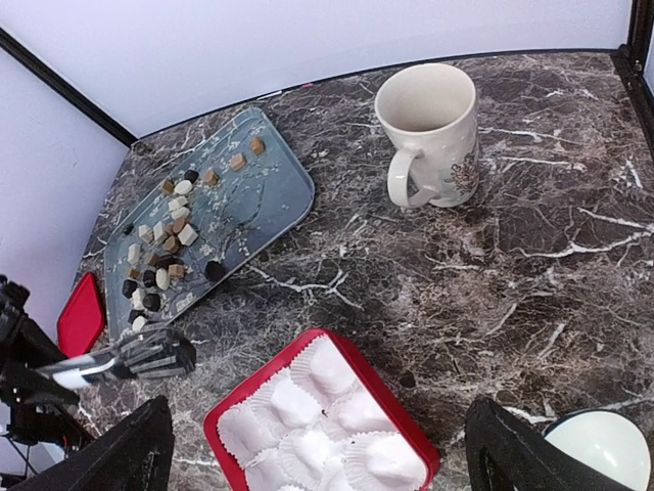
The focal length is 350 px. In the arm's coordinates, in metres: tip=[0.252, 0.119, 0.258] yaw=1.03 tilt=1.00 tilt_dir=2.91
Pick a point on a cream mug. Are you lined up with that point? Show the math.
Cream mug: pixel (429, 133)
Spot straight below the gripper: (432, 412)
Gap right in the picture: about 0.046 m
Gap up in the picture: about 0.204 m
Picture right, in the arm's axes = (cos(yaw), sin(yaw)) = (cos(1.03), sin(1.03)) = (0.515, 0.857)
Picture up, in the arm's axes = (-sin(yaw), cos(yaw)) = (-0.857, 0.515)
Move = gap right * picture right + gap up * picture up = 0.046 * (0.515, 0.857) + 0.204 * (-0.857, 0.515) = (-0.151, 0.144) m
Target = tip + move = (0.252, 0.119) + (-0.151, 0.144) = (0.101, 0.263) m
Distance to move = sqrt((-0.151)^2 + 0.144^2) = 0.209 m
Lined up (within 0.02 m)? 0.209 >= 0.02, so no
